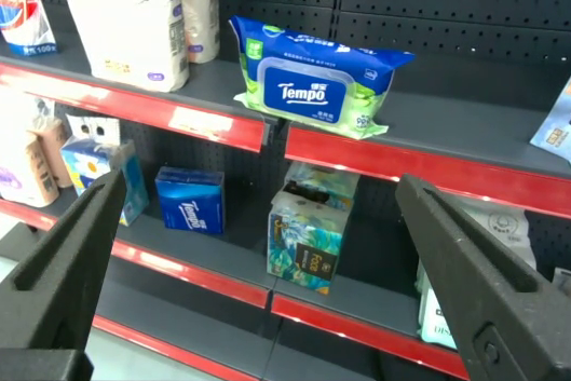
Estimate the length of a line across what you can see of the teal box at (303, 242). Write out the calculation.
Physical span ≈ 13.3 cm
Opposite edges: (269, 232), (339, 253)
Span in pixels = √((339 − 269)² + (253 − 232)²) = 73 px
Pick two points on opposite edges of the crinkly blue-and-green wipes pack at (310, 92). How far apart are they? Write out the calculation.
Physical span ≈ 9.6 cm
Opposite edges: (304, 122), (322, 38)
Span in pixels = √((322 − 304)² + (122 − 38)²) = 86 px
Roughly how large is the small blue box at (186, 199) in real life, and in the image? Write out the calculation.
Physical span ≈ 15.0 cm
Opposite edges: (159, 197), (224, 203)
Span in pixels = √((224 − 159)² + (203 − 197)²) = 65 px
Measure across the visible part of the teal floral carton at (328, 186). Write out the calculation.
Physical span ≈ 13.1 cm
Opposite edges: (286, 176), (354, 193)
Span in pixels = √((354 − 286)² + (193 − 176)²) = 70 px
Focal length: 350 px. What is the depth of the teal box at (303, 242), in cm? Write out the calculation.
Depth = focal length × physical span ÷ span in pixels = 350 × 13.3 ÷ 73 = 63.8 cm
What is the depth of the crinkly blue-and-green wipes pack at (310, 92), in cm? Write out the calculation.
Depth = focal length × physical span ÷ span in pixels = 350 × 9.6 ÷ 86 = 39.1 cm
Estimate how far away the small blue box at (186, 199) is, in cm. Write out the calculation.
Depth = focal length × physical span ÷ span in pixels = 350 × 15.0 ÷ 65 = 80.8 cm
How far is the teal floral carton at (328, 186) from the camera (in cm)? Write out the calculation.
Depth = focal length × physical span ÷ span in pixels = 350 × 13.1 ÷ 70 = 65.5 cm
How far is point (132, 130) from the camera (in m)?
1.04
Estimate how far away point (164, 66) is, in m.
0.49
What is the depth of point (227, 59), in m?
0.61
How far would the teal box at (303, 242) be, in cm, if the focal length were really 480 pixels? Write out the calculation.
Depth = focal length × physical span ÷ span in pixels = 480 × 13.3 ÷ 73 = 87.5 cm
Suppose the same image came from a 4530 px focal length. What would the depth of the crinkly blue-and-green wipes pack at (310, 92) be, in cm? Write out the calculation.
Depth = focal length × physical span ÷ span in pixels = 4530 × 9.6 ÷ 86 = 505.7 cm
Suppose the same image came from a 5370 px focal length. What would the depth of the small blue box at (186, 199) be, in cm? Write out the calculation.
Depth = focal length × physical span ÷ span in pixels = 5370 × 15.0 ÷ 65 = 1239.2 cm
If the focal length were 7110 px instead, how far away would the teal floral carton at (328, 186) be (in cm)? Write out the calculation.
Depth = focal length × physical span ÷ span in pixels = 7110 × 13.1 ÷ 70 = 1330.6 cm
